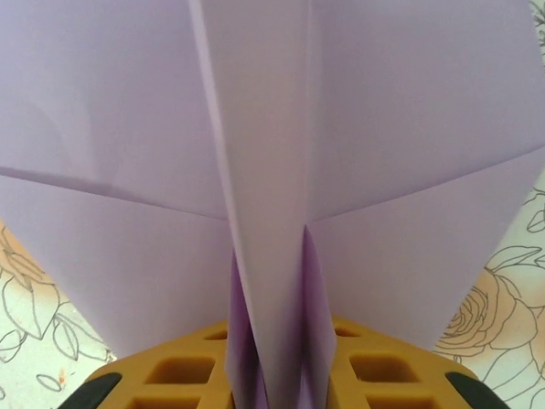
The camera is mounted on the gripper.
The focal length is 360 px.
<question>What's the camera's distance to point (146, 242), in millimetres? Roughly is fine.</question>
<answer>98 millimeters</answer>
<question>Estimate depth: the paper plane @ (279, 121). (Unit: millimetres) Roughly is fine.</question>
<answer>87 millimeters</answer>
<question>what is distance between the paper plane @ (279, 121) and point (157, 384)
(Unit: millimetres) Roughly is fine.</question>
<answer>61 millimeters</answer>
<question>In three-dimensional space, how far apart are point (183, 166) and point (146, 242), in millimetres? Roughly is fine.</question>
<answer>24 millimeters</answer>
<question>how far apart point (86, 248) and point (230, 120)
(Unit: millimetres) Roughly is fine.</question>
<answer>54 millimeters</answer>
<question>I want the one farther from the camera, point (183, 166) or point (157, 384).</question>
<answer>Point (183, 166)</answer>
<question>How far does point (86, 248) lie from the point of view of this shot, in millimetres? Roughly is fine.</question>
<answer>100 millimeters</answer>
<question>Camera-to-point (230, 120) range, in millimetres? Roughly is fine.</question>
<answer>88 millimeters</answer>
